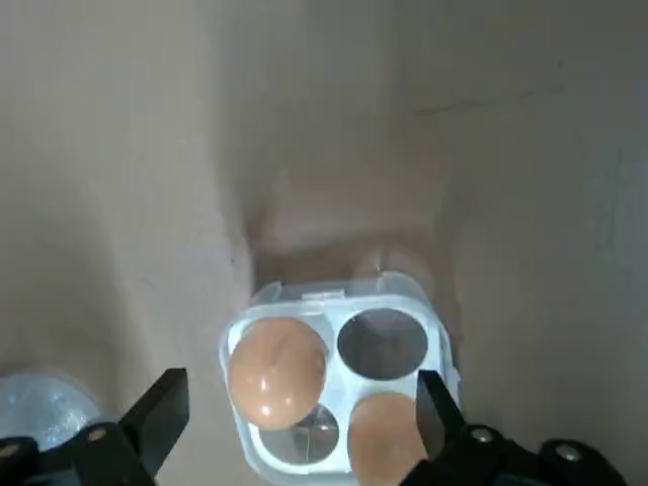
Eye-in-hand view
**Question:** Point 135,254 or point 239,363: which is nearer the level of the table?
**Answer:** point 135,254

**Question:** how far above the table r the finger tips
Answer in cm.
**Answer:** 5.5

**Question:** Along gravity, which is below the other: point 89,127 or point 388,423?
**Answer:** point 89,127

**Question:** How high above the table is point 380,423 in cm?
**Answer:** 3.7

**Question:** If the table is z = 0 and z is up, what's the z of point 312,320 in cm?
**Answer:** 2.8

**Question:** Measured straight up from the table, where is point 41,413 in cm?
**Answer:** 2.5

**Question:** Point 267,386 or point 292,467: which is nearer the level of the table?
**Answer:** point 292,467

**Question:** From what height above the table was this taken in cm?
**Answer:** 18.7

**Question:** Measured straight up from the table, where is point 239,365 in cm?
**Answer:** 5.2

